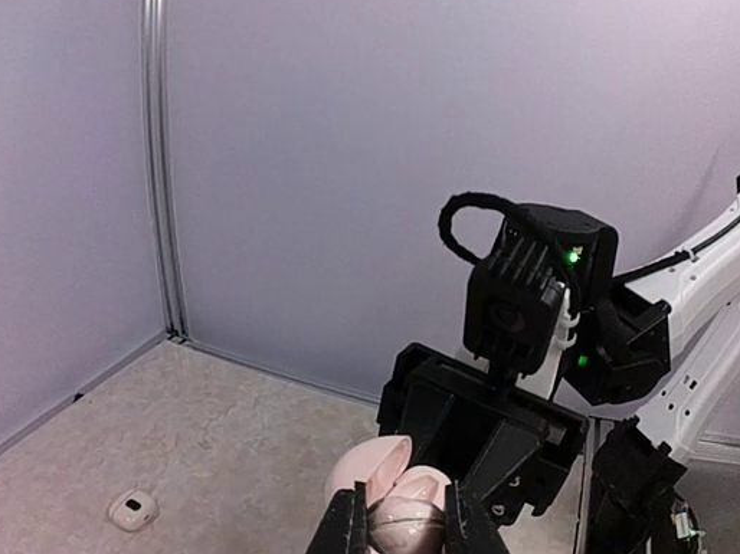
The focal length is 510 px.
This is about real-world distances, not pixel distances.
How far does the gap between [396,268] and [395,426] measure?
47.4 centimetres

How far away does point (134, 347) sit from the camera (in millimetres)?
835

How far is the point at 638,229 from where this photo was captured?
56.2 cm

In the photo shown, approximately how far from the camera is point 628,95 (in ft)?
1.677

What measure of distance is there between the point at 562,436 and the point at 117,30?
79.4 centimetres

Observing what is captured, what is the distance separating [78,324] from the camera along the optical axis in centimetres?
71.0

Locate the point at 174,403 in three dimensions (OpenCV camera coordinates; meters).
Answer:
(-0.286, 0.186, 0.694)

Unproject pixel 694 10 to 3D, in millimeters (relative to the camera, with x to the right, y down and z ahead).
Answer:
(368, -302, 440)

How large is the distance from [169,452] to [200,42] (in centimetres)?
59.8

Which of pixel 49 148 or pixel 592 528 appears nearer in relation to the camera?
pixel 592 528

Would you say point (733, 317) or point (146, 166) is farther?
point (146, 166)

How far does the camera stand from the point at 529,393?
23.0 cm

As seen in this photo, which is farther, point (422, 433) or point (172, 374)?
point (172, 374)

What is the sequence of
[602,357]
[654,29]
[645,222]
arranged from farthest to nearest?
[645,222], [654,29], [602,357]

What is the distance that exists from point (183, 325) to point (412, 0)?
699mm

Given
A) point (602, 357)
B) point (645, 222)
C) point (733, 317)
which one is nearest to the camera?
point (602, 357)

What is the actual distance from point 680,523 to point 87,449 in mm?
747

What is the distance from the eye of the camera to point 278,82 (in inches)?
26.75

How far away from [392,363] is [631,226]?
402mm

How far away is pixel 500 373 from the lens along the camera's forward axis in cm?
22.5

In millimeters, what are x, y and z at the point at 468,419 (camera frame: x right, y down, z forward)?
(44, 65, 222)

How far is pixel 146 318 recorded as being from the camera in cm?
85.5

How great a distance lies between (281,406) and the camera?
0.705m
